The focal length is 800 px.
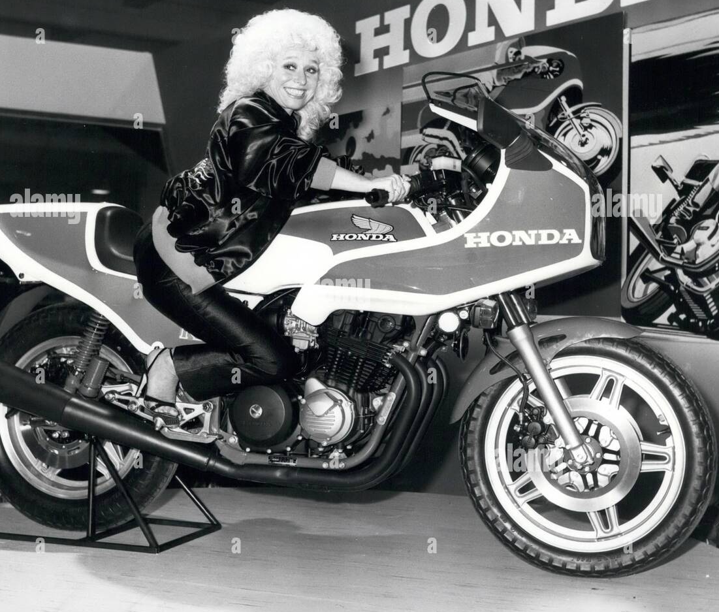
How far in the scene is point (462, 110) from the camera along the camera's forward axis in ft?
7.68

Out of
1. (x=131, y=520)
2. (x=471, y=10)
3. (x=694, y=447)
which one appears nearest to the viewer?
(x=694, y=447)

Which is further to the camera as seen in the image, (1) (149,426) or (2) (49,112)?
(2) (49,112)

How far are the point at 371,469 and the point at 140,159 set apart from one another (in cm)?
194

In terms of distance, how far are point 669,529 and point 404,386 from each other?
0.83m

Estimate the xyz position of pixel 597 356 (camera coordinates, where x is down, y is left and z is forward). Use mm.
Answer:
(150, -697, 2370)

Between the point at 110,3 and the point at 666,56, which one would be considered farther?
the point at 110,3

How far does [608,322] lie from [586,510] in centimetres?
55

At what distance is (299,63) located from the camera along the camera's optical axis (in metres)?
2.58

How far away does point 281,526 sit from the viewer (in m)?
2.95

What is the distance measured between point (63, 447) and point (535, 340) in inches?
66.3

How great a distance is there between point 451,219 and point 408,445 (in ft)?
2.26

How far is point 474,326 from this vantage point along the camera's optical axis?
243 centimetres

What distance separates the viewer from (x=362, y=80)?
3570 millimetres

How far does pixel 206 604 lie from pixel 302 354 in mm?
778

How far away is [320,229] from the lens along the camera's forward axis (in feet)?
7.93

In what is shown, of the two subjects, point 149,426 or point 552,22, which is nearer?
point 149,426

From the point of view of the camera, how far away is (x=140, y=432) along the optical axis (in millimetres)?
2556

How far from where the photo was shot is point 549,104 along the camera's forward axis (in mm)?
3217

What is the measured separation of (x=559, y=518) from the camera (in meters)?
2.89

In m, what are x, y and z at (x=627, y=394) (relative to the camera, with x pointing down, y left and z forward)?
(0.35, -1.04, 3.16)

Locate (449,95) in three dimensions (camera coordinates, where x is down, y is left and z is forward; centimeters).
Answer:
(-63, -27, 242)

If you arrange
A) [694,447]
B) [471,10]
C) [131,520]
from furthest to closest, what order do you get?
[471,10]
[131,520]
[694,447]
